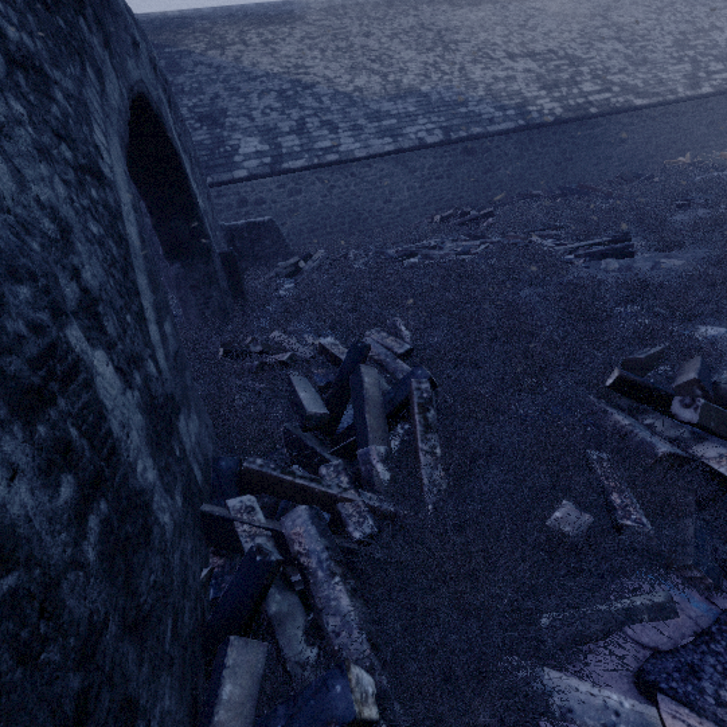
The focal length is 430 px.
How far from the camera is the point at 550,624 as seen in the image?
2159mm

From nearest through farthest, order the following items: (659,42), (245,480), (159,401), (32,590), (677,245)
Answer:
(32,590)
(159,401)
(245,480)
(677,245)
(659,42)

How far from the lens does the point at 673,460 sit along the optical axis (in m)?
2.84

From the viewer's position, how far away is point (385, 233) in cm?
1429

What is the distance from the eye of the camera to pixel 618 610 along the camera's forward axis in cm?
207

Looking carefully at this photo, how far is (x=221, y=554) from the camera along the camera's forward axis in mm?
2795

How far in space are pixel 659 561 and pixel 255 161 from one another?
14583 mm

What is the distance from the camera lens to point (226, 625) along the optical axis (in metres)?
2.18

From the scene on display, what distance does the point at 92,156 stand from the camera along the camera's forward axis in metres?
2.52

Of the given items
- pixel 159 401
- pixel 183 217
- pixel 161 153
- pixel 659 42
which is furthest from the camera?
pixel 659 42

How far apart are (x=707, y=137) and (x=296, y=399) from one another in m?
23.7

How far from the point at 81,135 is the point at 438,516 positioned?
311 centimetres

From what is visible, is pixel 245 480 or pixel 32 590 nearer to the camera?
pixel 32 590

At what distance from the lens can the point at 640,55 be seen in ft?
62.3

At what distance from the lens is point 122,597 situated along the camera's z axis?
1.49 meters

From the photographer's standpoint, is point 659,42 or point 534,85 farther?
point 659,42

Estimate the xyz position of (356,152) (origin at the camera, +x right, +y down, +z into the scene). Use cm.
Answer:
(-24, -706, 1449)

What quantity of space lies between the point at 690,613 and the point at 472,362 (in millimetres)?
3225

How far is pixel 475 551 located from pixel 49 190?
2.79 metres

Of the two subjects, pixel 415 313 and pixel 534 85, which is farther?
pixel 534 85

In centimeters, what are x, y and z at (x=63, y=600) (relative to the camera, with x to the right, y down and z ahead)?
(-81, 64, 113)

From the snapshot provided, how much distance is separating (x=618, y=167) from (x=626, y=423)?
62.9 ft

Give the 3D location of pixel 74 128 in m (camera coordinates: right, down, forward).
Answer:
(-1.61, -1.30, 2.35)
